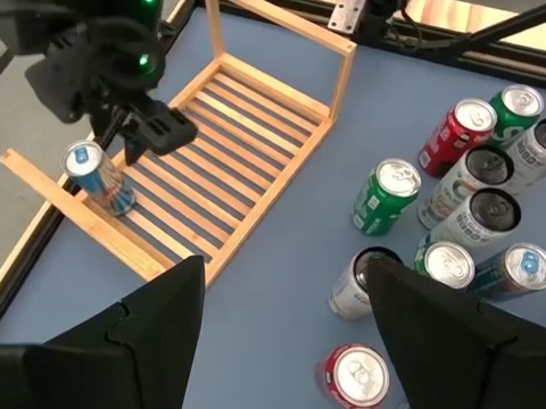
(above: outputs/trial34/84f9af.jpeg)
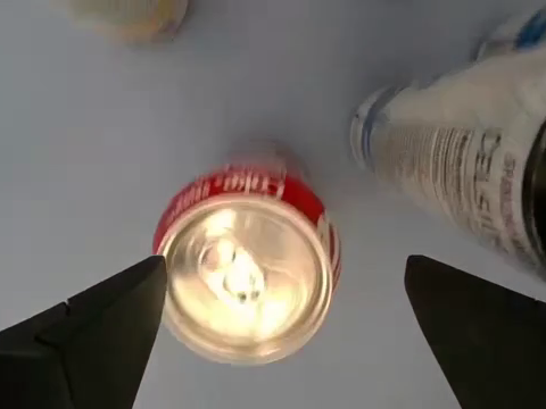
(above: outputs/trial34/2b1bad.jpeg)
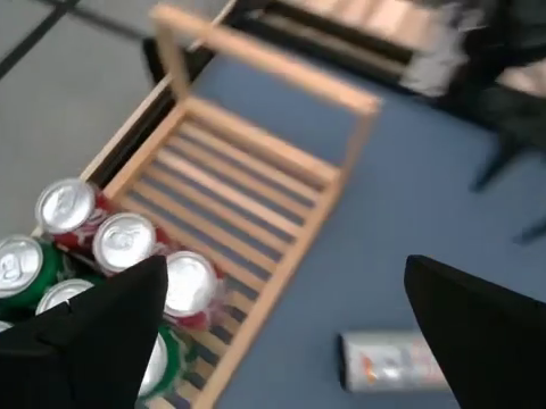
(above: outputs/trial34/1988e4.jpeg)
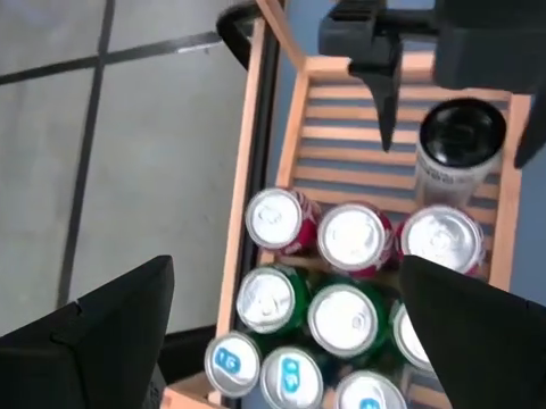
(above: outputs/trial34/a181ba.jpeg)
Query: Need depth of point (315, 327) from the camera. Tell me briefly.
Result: 29.8 cm from the camera.
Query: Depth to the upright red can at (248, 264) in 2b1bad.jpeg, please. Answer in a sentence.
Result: It's roughly 10.2 cm from the lens.
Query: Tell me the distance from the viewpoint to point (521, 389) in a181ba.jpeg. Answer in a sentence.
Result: It's about 6.7 cm away.
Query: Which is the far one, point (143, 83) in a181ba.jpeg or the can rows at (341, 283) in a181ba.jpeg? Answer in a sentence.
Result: Point (143, 83) in a181ba.jpeg lies farther out.
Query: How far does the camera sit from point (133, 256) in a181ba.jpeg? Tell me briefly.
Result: Around 153.6 cm.
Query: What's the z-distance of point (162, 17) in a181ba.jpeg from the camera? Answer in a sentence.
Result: It's about 173.7 cm away.
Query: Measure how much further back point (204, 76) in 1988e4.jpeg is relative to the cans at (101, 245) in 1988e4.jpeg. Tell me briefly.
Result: About 24.5 cm further away.
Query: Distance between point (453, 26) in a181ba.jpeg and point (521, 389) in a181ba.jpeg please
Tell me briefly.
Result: Best guess: 14.8 cm.
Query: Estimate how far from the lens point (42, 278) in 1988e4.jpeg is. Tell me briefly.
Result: About 30.2 cm from the camera.
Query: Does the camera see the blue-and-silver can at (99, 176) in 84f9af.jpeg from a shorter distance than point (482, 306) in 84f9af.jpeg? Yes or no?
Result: No
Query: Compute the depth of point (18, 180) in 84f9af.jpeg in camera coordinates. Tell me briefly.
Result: Maybe 142.1 cm.
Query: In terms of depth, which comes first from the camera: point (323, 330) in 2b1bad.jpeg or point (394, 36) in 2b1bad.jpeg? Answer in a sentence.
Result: I'd say point (394, 36) in 2b1bad.jpeg.
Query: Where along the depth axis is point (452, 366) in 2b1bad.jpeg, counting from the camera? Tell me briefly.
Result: Approximately 8.9 cm.
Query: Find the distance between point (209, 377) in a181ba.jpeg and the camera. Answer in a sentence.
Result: Point (209, 377) in a181ba.jpeg sits about 31.0 cm away.
